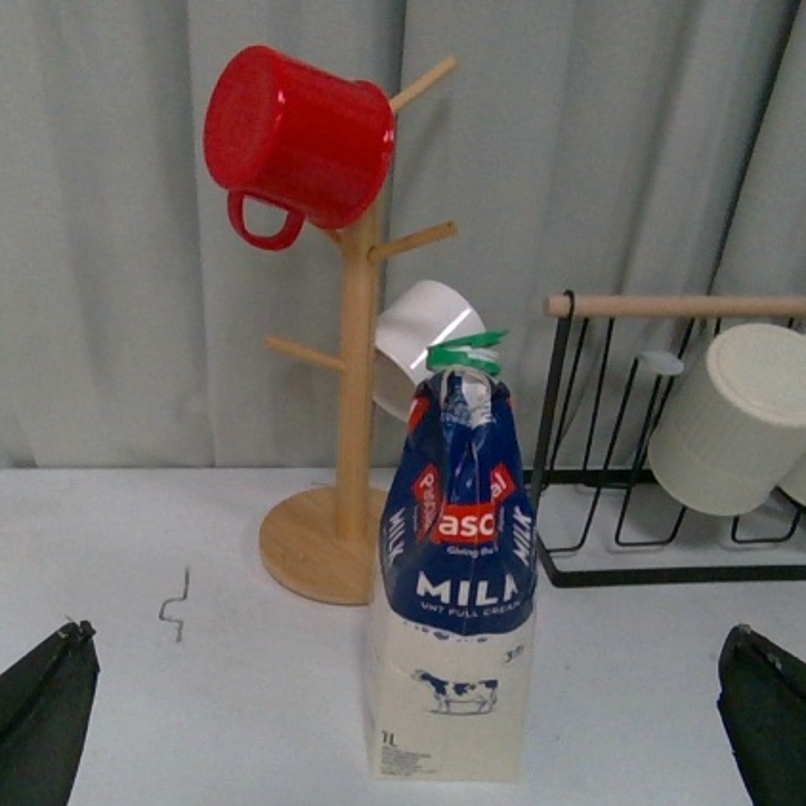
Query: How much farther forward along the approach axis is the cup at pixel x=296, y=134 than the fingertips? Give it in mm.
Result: Around 289 mm
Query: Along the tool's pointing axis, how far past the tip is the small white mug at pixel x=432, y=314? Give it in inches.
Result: Around 14.9 in
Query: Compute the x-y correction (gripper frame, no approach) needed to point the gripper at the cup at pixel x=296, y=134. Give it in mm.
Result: 21 mm to the left, 30 mm up
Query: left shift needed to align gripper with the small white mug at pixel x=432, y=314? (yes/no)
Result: No
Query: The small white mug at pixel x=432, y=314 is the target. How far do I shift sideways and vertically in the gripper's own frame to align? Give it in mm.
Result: 58 mm to the right, 83 mm down
